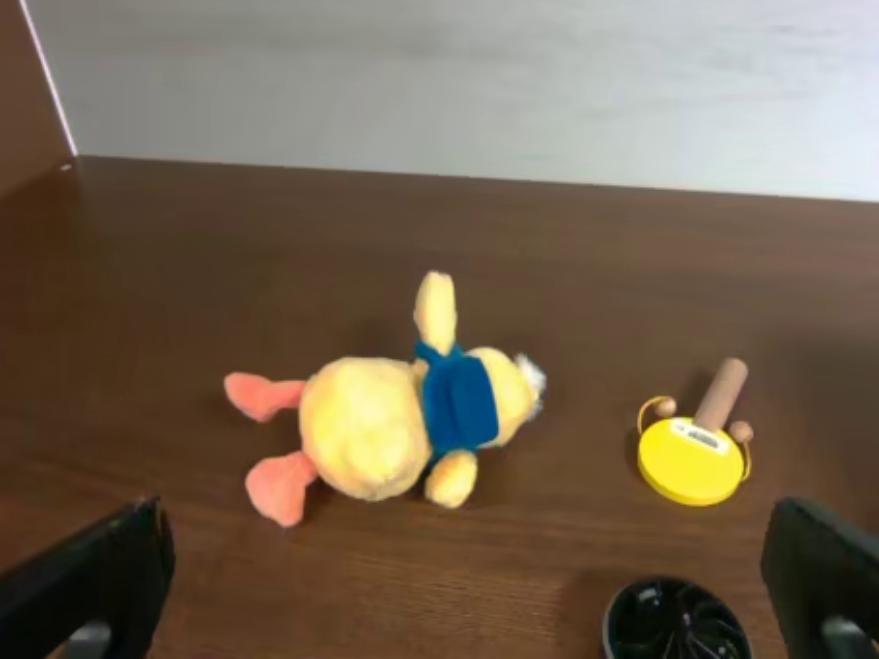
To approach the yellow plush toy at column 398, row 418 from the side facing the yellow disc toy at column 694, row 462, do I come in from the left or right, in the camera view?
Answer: Right.
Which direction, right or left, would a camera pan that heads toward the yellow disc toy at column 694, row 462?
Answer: Right.
